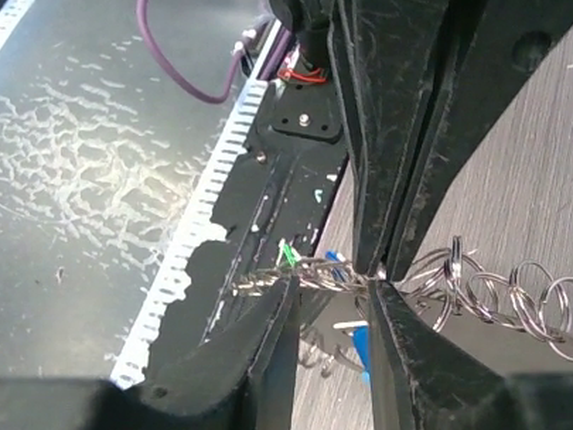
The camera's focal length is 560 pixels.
Of the surface at (152, 357) and the surface at (406, 376), nearest the camera position is the surface at (406, 376).
Compared with the surface at (566, 143), the surface at (191, 54) is farther from the lens by 16.6 cm.
The Euclidean distance from the surface at (481, 188) to the surface at (145, 84) measures 36.8 cm.
The distance from the surface at (566, 143) to the surface at (191, 54) is 39.1 cm.
Measured from the camera, the surface at (145, 88) sits behind the surface at (481, 188) by 15.6 cm.
